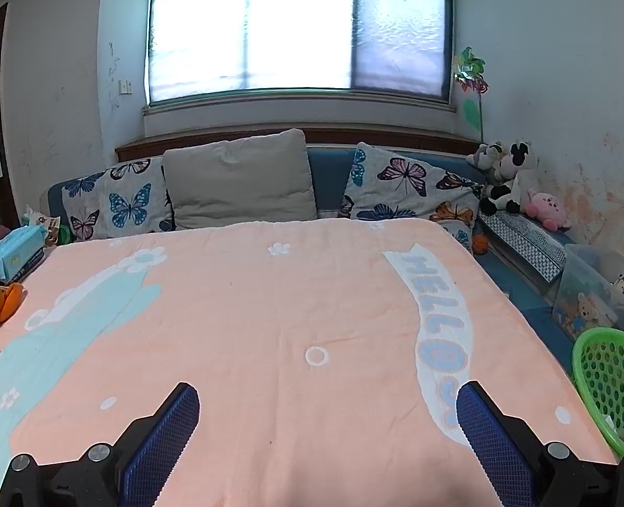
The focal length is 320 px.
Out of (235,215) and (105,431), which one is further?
(235,215)

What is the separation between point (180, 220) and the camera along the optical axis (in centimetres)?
127.6

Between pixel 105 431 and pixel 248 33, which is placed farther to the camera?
pixel 248 33

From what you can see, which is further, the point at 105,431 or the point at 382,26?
the point at 382,26

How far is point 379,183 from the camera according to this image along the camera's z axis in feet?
4.154

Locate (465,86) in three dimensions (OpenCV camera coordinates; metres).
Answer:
(0.749, -0.869, 1.335)

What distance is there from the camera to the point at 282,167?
1226mm

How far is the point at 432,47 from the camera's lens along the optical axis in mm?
1784

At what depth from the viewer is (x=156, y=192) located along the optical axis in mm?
1233

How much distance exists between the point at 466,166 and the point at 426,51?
3.530ft

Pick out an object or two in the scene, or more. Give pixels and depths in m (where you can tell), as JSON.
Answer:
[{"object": "pillows", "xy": [238, 180], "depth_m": 1.214}, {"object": "blue tissue pack", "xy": [14, 253]}, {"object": "bed", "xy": [274, 316], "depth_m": 0.397}]

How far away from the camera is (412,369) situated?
313 millimetres

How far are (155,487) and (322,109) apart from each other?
2.084m

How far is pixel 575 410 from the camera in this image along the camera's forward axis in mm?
231

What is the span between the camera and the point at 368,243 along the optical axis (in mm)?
590

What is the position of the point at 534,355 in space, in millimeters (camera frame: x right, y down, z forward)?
(277, 118, 314)

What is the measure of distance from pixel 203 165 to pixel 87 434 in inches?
44.89

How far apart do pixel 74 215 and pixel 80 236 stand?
11.2 cm
